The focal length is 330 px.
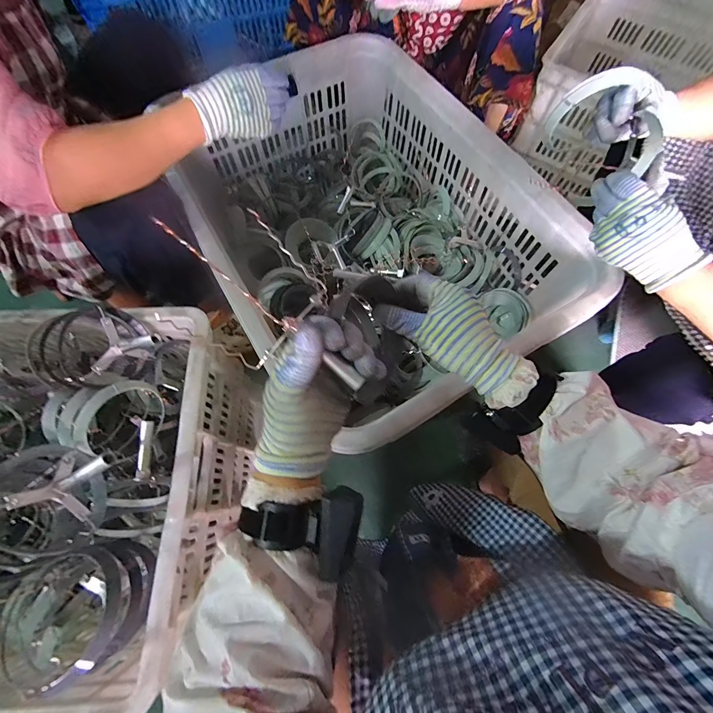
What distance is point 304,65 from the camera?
2.439ft

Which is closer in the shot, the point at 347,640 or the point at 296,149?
the point at 347,640

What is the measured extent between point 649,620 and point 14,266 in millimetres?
946

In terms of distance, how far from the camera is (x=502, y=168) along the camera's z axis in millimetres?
625

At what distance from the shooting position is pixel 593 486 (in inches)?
11.80

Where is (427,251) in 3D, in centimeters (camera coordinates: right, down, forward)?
(17.0, -25.1, 79.0)

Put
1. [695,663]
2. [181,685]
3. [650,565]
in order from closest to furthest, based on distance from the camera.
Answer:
[695,663], [181,685], [650,565]

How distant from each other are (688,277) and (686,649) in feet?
1.227

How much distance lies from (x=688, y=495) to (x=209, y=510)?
55.2 centimetres

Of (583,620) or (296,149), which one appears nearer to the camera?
(583,620)

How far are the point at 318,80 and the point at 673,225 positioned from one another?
31.20 inches

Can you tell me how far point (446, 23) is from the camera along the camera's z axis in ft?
2.704

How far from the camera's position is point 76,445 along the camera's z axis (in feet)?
1.250

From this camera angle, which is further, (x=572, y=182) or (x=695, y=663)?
(x=572, y=182)

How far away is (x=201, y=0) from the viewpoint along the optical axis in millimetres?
953

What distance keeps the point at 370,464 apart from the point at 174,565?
18.74 inches

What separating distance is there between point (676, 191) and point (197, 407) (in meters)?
0.857

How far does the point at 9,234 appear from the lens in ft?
1.856

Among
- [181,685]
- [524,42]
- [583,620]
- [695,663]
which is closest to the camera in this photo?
[695,663]

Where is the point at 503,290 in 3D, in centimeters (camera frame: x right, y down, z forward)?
(31.9, -14.2, 71.1)

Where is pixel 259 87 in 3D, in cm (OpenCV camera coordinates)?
(-14.3, -39.7, 48.5)

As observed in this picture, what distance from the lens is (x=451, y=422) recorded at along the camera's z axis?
0.780 m

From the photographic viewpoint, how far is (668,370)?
43.7 cm
